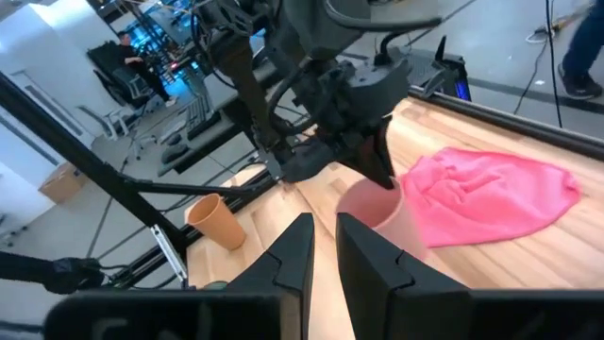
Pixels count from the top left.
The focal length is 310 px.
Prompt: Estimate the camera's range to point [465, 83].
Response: around 1.246 metres

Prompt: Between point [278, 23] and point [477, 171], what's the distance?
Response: around 0.431 metres

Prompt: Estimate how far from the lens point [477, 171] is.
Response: around 0.530 metres

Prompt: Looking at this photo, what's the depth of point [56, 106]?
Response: around 5.018 metres

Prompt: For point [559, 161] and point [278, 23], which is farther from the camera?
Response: point [559, 161]

